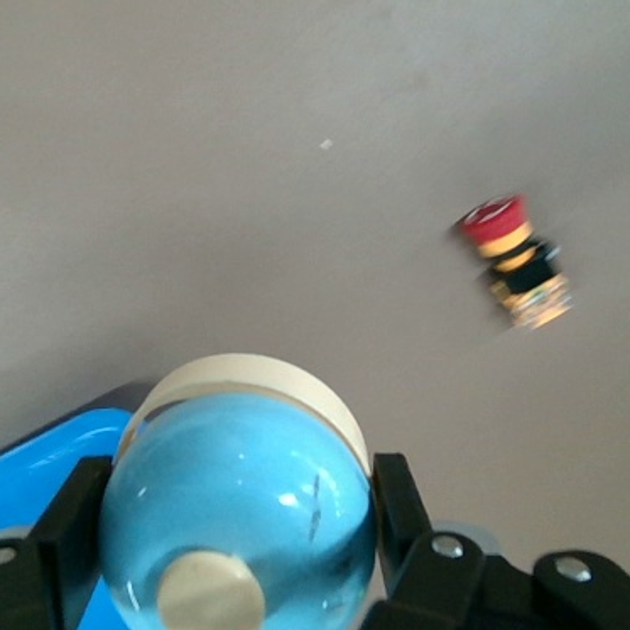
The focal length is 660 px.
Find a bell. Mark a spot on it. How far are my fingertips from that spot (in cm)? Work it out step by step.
Where the fingertips would meet: pixel (241, 482), depth ≈ 16.4 cm
Bell: pixel (238, 504), depth ≈ 11.9 cm
Ahead = object depth − fingertip depth = 11.9 − 16.4 = -4.5 cm
Right of the fingertips ≈ 0.3 cm
Down from the fingertips ≈ -1.2 cm
Distance = √(ahead² + right² + down²) = √((-4.5)² + 0.3² + (-1.2)²) = 4.7 cm
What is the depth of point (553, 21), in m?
0.41
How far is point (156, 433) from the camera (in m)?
0.13
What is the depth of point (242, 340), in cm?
42.7
